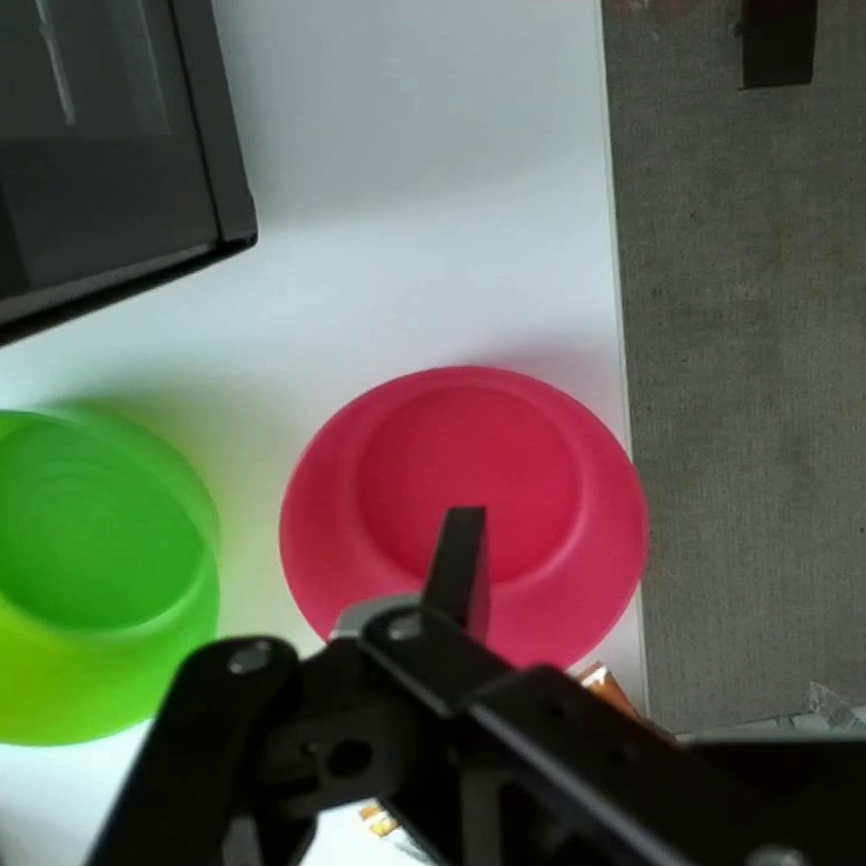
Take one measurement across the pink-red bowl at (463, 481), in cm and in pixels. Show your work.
Actual size ≈ 12.3 cm
Edge pixels: (288, 486), (647, 536)
Size in pixels = √((647 - 288)² + (536 - 486)²) = 362 px
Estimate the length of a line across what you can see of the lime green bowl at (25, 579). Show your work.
Actual size ≈ 11.8 cm
Edge pixels: (18, 411), (18, 742)
Size in pixels = 742 - 411 = 331 px
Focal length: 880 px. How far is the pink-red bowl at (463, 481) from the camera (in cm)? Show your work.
Distance from the camera = focal length · actual size / size in pixels = 880 · 12.3 / 362 = 29.9 cm
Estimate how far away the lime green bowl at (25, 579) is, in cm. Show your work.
Distance from the camera = focal length · actual size / size in pixels = 880 · 11.8 / 331 = 31.4 cm
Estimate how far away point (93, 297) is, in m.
0.185
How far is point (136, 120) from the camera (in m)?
0.209
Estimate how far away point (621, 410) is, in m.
0.328
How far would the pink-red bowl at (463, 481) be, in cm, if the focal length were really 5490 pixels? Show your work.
Distance from the camera = focal length · actual size / size in pixels = 5490 · 12.3 / 362 = 186.5 cm
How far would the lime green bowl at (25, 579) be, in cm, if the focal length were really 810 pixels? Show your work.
Distance from the camera = focal length · actual size / size in pixels = 810 · 11.8 / 331 = 28.9 cm
